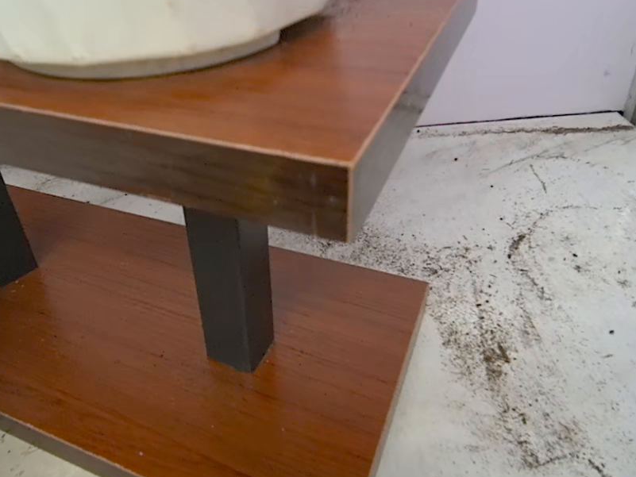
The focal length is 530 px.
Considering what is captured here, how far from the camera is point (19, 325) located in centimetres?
27.3

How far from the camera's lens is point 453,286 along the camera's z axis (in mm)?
326

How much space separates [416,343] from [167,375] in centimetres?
13.1

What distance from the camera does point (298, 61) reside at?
13.3 centimetres

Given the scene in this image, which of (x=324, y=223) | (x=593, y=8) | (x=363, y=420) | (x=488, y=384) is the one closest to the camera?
(x=324, y=223)

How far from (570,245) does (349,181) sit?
11.93 inches

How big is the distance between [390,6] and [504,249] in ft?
0.72

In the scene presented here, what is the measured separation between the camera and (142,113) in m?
0.11

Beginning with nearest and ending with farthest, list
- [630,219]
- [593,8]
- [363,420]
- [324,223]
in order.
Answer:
[324,223] → [363,420] → [630,219] → [593,8]

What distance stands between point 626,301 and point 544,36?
0.770 feet

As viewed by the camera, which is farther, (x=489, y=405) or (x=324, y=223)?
(x=489, y=405)

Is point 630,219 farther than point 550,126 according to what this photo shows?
No

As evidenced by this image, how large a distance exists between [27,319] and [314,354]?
158 mm

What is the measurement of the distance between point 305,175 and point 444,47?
3.19 inches

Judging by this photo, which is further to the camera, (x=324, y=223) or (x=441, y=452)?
(x=441, y=452)

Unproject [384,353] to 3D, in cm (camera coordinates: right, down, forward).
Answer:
(3.1, 5.2, 26.1)

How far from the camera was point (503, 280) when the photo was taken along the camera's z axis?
329mm

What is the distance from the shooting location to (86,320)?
0.28 m

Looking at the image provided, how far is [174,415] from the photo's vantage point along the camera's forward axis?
0.754 ft

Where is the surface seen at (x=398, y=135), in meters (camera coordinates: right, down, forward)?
(0.017, -0.021, 0.122)

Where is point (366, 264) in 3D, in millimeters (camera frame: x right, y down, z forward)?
(28, 16, 343)

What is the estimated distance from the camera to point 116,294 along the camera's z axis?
0.964 feet

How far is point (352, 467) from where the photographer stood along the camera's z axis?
21.4 centimetres
